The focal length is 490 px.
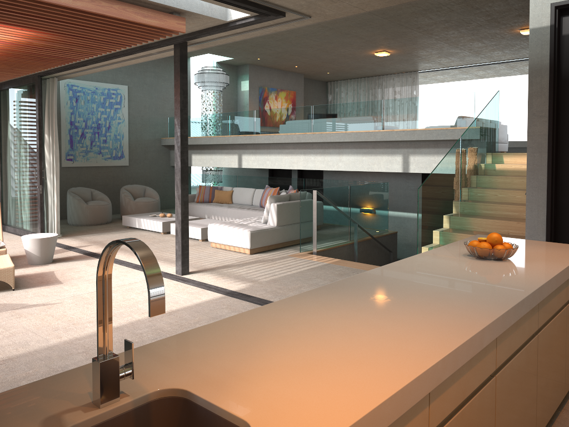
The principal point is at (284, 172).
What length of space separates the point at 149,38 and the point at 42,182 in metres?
5.30

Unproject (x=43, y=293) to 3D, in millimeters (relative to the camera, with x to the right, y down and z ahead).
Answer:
(-2699, 1358, 5489)

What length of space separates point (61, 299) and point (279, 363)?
178 inches

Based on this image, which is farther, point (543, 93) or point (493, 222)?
point (493, 222)

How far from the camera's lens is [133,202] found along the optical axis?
11276mm

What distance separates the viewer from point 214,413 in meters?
1.27

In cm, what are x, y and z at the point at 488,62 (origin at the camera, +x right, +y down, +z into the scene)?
(619, -332, 1488)

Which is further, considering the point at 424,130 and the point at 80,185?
the point at 80,185

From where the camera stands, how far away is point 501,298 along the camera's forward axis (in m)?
2.19

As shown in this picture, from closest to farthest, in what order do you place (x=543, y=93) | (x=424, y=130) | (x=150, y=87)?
(x=543, y=93)
(x=424, y=130)
(x=150, y=87)

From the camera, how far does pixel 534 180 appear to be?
190 inches

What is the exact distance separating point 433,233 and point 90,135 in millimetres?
8810

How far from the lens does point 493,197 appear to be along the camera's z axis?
22.8 feet

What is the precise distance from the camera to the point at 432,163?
28.1ft

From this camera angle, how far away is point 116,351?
12.8 ft

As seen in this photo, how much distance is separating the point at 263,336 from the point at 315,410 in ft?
1.72

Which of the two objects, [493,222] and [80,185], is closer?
[493,222]

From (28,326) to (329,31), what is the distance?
8.73 m

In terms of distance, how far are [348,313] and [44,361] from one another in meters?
2.82

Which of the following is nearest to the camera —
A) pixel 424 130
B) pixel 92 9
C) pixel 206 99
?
pixel 92 9

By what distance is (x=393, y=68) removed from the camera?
52.4 ft

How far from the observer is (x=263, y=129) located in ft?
36.6

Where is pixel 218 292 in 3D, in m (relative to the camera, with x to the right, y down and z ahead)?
(-0.74, 1.34, 5.50)
